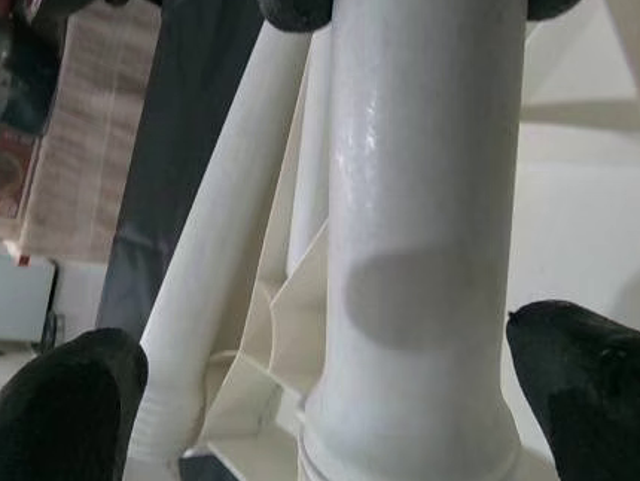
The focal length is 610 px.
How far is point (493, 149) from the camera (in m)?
0.086
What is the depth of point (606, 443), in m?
0.076
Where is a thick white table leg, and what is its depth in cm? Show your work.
Position in the image: (410, 440)
Edges: (329, 228), (509, 232)
Size in pixels = sqrt((509 - 329)**2 + (232 - 228)**2) = 180 px
Physical size ~ 2.8 cm
Distance = focal length * physical size / size in pixels = 610 * 2.8 / 180 = 9.5 cm
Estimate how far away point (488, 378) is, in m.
0.097
